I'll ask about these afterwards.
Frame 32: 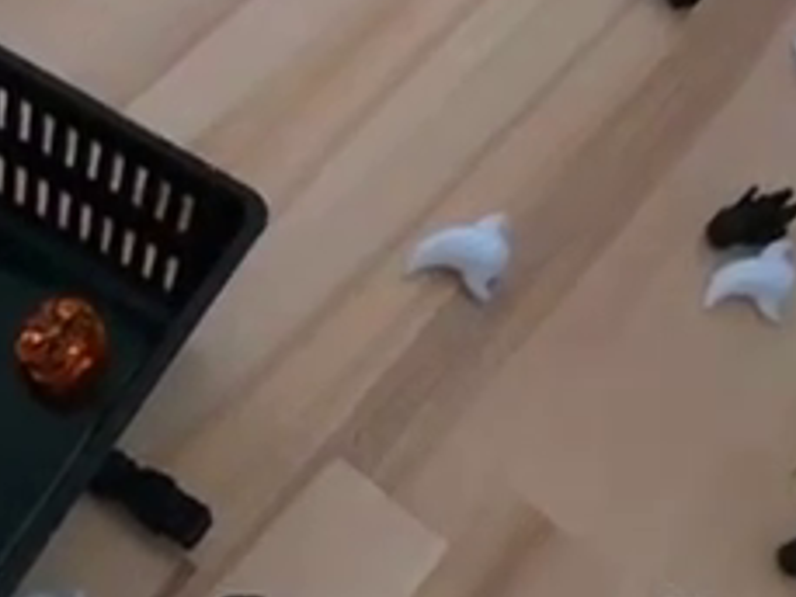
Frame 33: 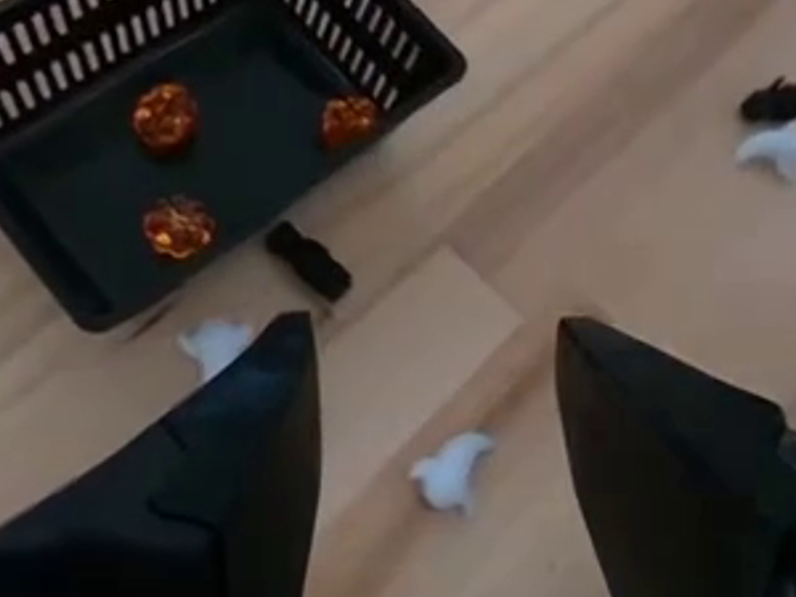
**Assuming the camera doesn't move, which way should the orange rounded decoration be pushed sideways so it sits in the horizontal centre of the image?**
right

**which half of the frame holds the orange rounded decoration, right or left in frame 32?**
left

